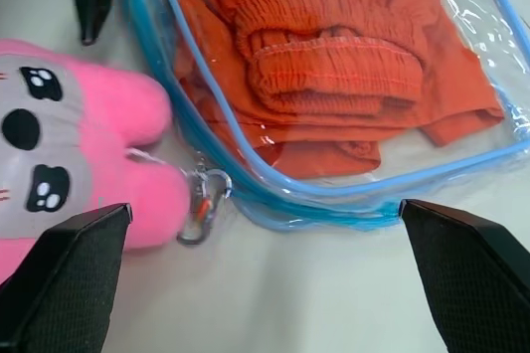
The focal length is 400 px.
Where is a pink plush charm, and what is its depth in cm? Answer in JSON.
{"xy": [40, 125], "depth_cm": 12.3}
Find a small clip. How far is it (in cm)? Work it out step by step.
Pixel: (205, 203)
Edge pixels: (196, 245), (216, 169)
Span in the image = √((216 - 196)² + (245 - 169)²) = 79 px
Physical span ≈ 3.5 cm
Distance from the camera = focal length · physical span / span in the image = 400 · 3.5 / 79 = 17.7 cm
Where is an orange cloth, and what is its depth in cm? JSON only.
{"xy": [333, 51], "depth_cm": 18.4}
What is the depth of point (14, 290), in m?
0.06
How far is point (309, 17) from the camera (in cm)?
18.5
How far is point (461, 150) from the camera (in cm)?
19.8
